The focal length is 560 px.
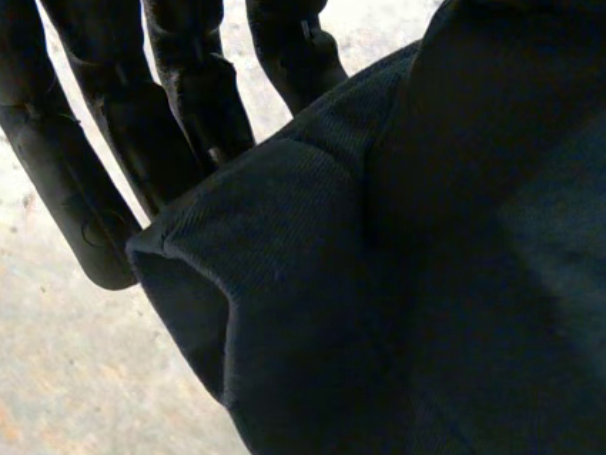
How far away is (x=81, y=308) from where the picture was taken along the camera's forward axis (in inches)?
24.94

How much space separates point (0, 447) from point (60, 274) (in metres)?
0.203

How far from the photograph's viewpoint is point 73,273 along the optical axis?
0.646 metres

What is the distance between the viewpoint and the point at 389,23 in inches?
33.13

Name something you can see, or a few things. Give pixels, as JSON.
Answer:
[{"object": "garment", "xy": [280, 303]}]

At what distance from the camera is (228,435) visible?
617mm

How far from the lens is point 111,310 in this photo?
63.9cm

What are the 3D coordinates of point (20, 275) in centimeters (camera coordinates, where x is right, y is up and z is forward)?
(-33.2, -5.7, 63.3)

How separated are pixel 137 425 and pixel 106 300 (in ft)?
0.493

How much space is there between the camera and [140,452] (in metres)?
0.593

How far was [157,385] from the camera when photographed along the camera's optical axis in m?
0.620

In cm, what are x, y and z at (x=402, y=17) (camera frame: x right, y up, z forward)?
(14.3, 30.1, 84.9)

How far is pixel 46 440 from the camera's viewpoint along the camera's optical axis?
1.904 ft
